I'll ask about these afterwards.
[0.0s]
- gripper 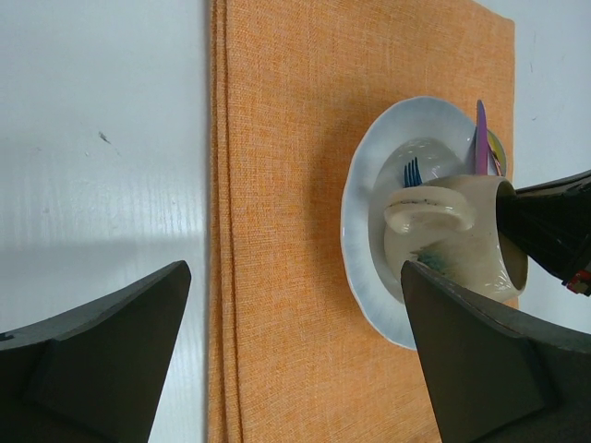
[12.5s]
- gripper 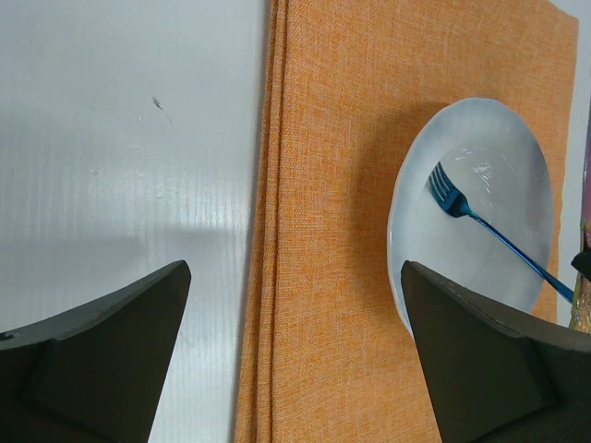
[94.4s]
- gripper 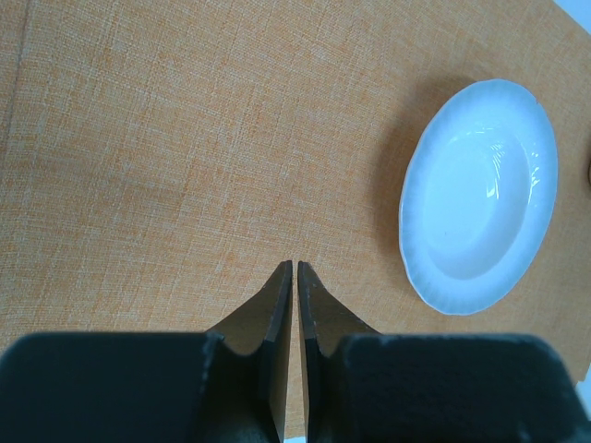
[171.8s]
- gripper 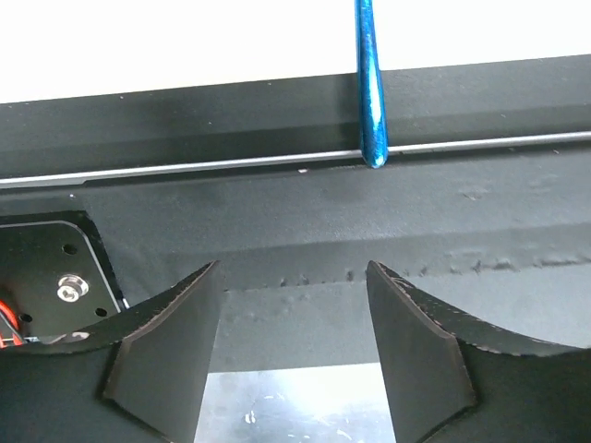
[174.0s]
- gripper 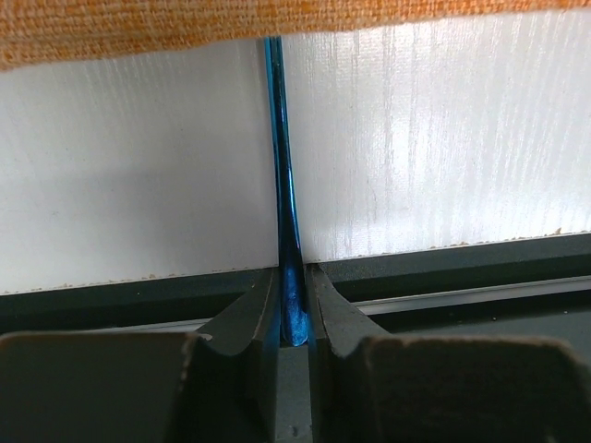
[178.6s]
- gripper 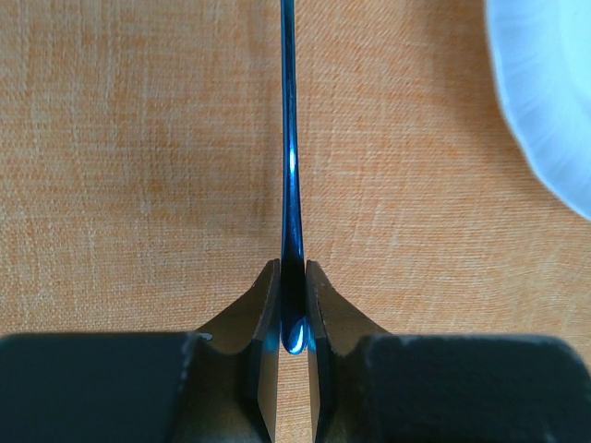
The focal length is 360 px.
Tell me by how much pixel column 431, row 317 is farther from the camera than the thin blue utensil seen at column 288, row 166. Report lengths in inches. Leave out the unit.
2.3
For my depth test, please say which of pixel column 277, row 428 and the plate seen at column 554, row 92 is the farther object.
pixel column 277, row 428
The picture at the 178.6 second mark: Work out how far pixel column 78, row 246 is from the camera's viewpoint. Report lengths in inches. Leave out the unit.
6.0
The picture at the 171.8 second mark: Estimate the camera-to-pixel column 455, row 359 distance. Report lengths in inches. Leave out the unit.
2.6
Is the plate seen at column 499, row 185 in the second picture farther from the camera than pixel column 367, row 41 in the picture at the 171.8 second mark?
Yes.
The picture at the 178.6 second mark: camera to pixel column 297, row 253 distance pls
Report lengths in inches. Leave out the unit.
5.2
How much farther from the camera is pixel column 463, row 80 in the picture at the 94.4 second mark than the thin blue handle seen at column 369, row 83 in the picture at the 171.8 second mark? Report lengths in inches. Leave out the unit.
6.6
